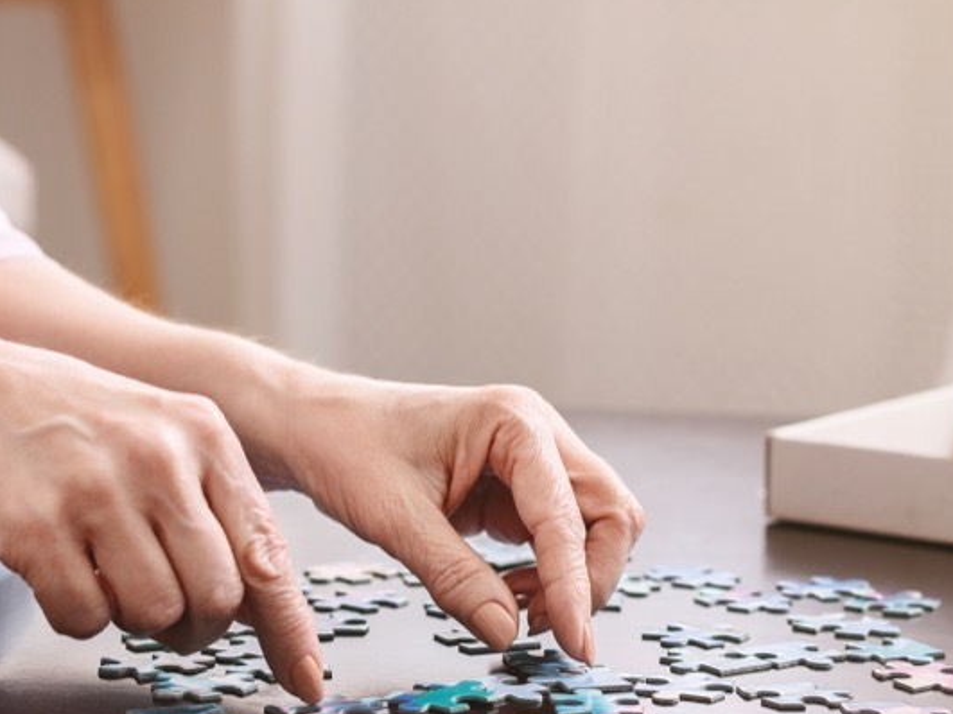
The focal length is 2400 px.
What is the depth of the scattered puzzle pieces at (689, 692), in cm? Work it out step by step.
Endpoints: (633, 690), (733, 688)
Actual size ~ 3.9 cm
Size in pixels = sqrt((733 - 633)**2 + (690 - 688)**2) = 100 px
Depth = focal length * actual size / size in pixels = 2400 * 3.9 / 100 = 93.6 cm
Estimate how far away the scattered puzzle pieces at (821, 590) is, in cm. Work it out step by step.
Endpoints: (775, 585), (879, 593)
Actual size ~ 4.8 cm
Size in pixels = sqrt((879 - 775)**2 + (593 - 585)**2) = 104 px
Depth = focal length * actual size / size in pixels = 2400 * 4.8 / 104 = 110.8 cm
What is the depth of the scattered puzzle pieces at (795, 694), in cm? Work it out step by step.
Endpoints: (738, 695), (851, 695)
Actual size ~ 4.4 cm
Size in pixels = 851 - 738 = 113 px
Depth = focal length * actual size / size in pixels = 2400 * 4.4 / 113 = 93.5 cm
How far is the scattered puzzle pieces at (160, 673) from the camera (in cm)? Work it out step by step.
Endpoints: (96, 668), (211, 668)
Actual size ~ 4.5 cm
Size in pixels = 211 - 96 = 115 px
Depth = focal length * actual size / size in pixels = 2400 * 4.5 / 115 = 93.9 cm
